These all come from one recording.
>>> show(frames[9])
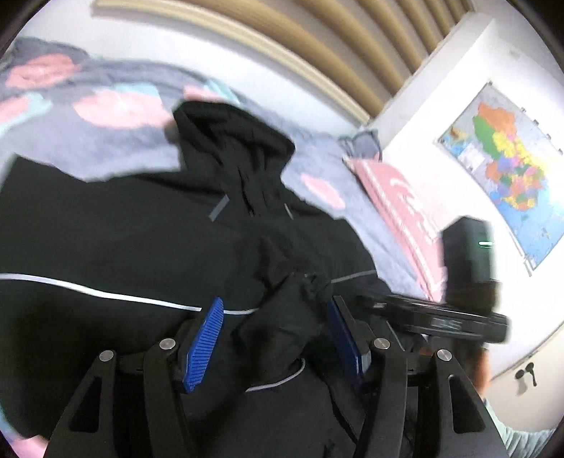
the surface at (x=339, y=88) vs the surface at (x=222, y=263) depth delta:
576 mm
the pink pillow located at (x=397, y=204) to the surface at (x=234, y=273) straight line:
788 mm
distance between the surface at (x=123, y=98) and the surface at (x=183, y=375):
537 mm
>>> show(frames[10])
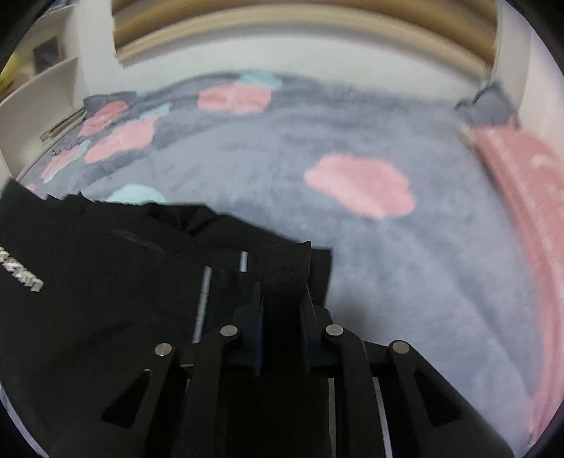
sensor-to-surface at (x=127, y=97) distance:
595 mm
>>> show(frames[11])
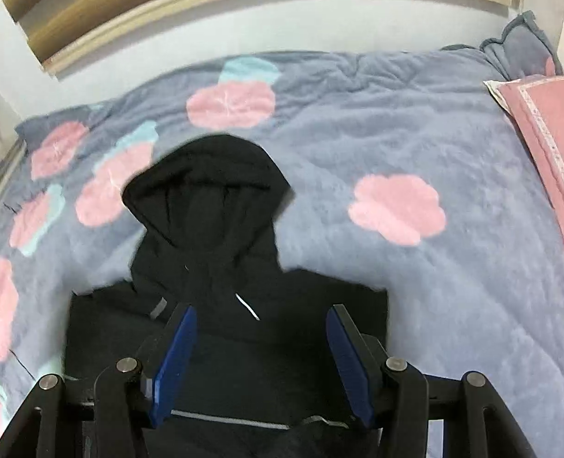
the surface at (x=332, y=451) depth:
252 mm
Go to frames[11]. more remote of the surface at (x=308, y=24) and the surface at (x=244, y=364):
The surface at (x=308, y=24)
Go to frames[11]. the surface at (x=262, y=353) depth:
335 mm
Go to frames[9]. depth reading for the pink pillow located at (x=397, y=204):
814 mm
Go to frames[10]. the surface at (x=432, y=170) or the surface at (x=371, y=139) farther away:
The surface at (x=371, y=139)
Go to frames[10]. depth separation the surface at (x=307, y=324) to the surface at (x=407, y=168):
229 mm
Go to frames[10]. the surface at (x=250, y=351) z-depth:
70 mm
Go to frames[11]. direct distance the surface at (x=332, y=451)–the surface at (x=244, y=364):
162 mm
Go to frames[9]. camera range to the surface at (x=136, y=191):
229 mm
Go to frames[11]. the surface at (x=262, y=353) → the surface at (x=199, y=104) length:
557 mm
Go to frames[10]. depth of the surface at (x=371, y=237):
228 mm
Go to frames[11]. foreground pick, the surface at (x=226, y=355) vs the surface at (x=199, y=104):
The surface at (x=226, y=355)
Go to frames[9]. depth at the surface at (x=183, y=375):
58 mm
